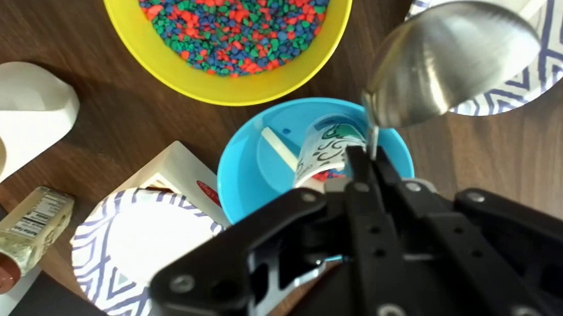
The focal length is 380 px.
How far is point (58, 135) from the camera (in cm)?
30.2
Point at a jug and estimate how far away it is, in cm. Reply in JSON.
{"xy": [35, 130], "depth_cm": 29.1}
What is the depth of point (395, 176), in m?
0.138
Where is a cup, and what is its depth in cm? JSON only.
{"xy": [326, 150], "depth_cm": 29.1}
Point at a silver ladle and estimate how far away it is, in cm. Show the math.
Pixel: (451, 60)
Edge pixels: (421, 12), (466, 101)
Span in the image = √((466 - 421)² + (101 - 12)²) = 100 px
Actual span ≈ 3.5 cm
Depth = focal length × actual span / span in the image = 380 × 3.5 / 100 = 13.3 cm
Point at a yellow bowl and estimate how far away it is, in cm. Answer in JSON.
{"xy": [231, 91], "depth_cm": 30.9}
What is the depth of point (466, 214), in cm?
11.6
